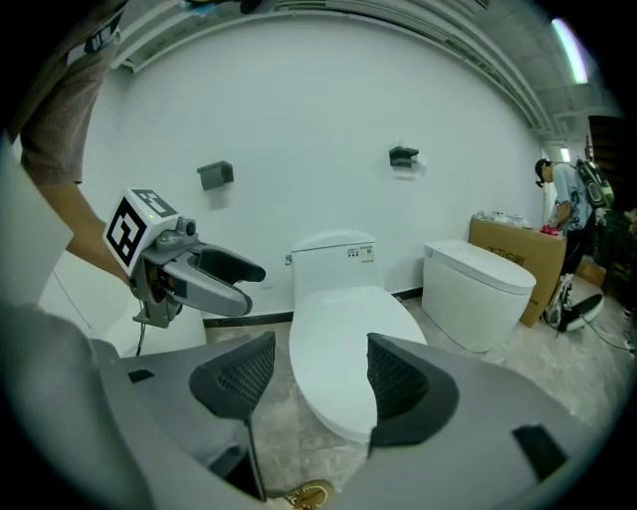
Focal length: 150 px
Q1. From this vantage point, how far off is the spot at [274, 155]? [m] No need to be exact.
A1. 0.75

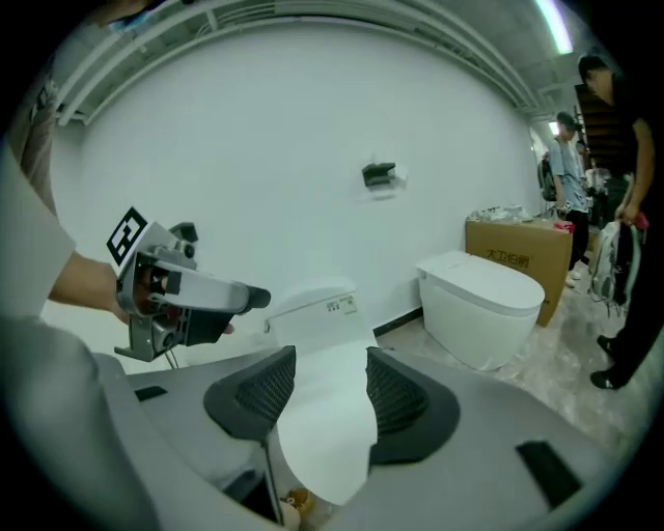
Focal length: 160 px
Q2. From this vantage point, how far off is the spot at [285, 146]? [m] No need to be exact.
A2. 0.68

